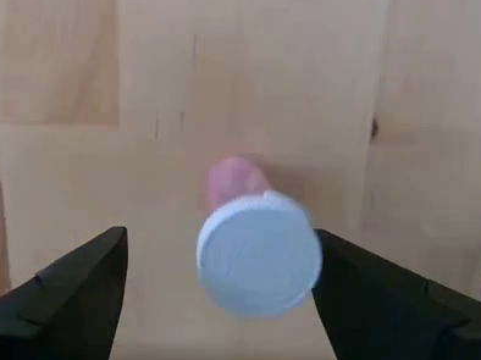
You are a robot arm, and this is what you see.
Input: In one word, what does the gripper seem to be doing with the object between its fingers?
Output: Grasping
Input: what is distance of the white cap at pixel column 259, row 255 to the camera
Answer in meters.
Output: 0.086 meters
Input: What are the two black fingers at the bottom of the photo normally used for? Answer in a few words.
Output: Gripping and holding objects
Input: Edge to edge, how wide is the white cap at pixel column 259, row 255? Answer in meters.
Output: 0.027 meters
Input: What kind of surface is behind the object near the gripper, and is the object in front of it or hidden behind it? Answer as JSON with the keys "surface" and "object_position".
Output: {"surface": "wooden surface", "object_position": "in front of it"}
